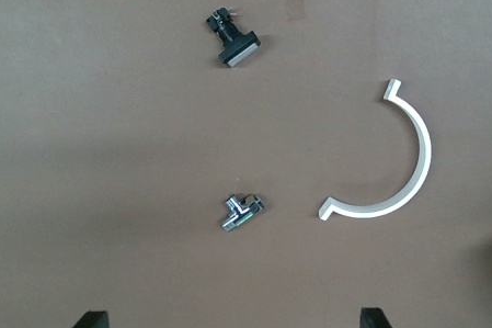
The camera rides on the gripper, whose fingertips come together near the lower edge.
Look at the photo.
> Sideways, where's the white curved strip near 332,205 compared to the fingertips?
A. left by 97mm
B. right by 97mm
B
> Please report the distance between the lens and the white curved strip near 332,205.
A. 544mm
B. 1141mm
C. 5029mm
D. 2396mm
A
